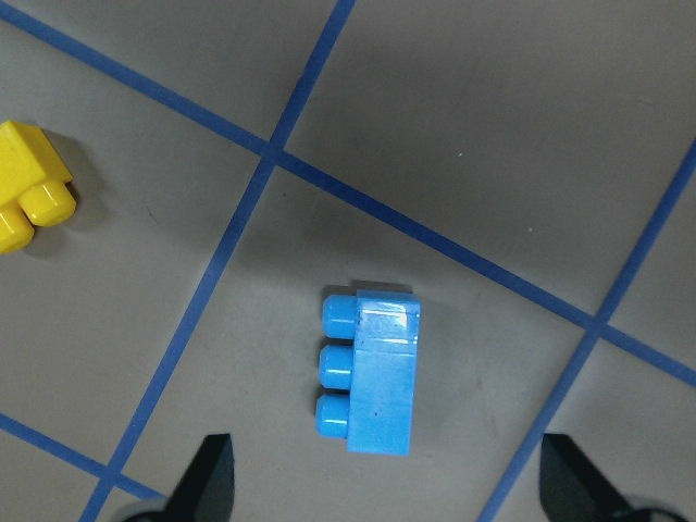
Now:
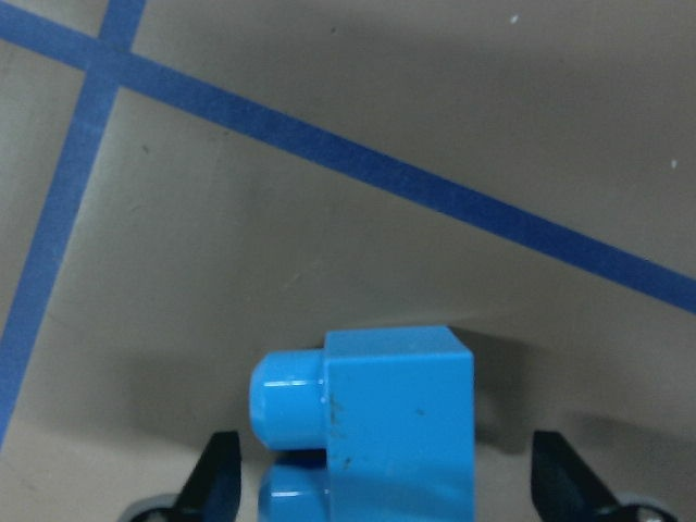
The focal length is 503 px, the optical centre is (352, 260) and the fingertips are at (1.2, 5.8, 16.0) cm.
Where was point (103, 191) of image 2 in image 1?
[262, 212]
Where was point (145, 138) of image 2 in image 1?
[284, 190]
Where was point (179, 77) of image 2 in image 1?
[304, 164]
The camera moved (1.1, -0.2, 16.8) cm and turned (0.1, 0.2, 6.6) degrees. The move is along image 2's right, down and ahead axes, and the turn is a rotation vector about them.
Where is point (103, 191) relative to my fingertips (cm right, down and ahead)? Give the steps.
Match in image 1: (262, 212)
Lens distortion: small
With the camera's turn undone = (262, 212) rotated by (-0.1, -0.2, -6.6) degrees = (255, 224)
Shift in x = 255 − 103 = 152 px
Pixels from centre = 255 − 352 = -97 px
Depth = (focal length × move right − pixels from centre × move ahead) / shift = (503 × 1.1 − (-97) × 16.8) / 152 = (553.3 − (-1629.6)) / 152 = 2182.9 / 152 = 14.4 cm
Right of the camera = (x − centre x) × depth / focal length = (103 − 352) × 14.4 / 503 = -7.1 cm
Down from the camera = (y − centre y) × depth / focal length = (191 − 260) × 14.4 / 503 = -2.0 cm
Offset = (right, down, depth) − fingertips = (-7.1, -2.0, 14.4) − (1.2, 5.8, 16.0) = (-8.3, -7.8, -1.6) cm
Would the fingertips close on that exact spot? no
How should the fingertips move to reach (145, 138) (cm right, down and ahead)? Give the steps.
Match in image 1: (284, 190)
Lens distortion: small
With the camera's turn undone = (284, 190) rotated by (-0.1, -0.2, -6.6) degrees = (275, 199)
Shift in x = 275 − 145 = 130 px
Pixels from centre = 275 − 352 = -77 px
Depth = (focal length × move right − pixels from centre × move ahead) / shift = (503 × 1.1 − (-77) × 16.8) / 130 = (553.3 − (-1293.6)) / 130 = 1846.9 / 130 = 14.2 cm
Right of the camera = (x − centre x) × depth / focal length = (145 − 352) × 14.2 / 503 = -5.8 cm
Down from the camera = (y − centre y) × depth / focal length = (138 − 260) × 14.2 / 503 = -3.4 cm
Offset = (right, down, depth) − fingertips = (-5.8, -3.4, 14.2) − (1.2, 5.8, 16.0) = (-7.0, -9.2, -1.8) cm
Would the fingertips close on that exact spot? no
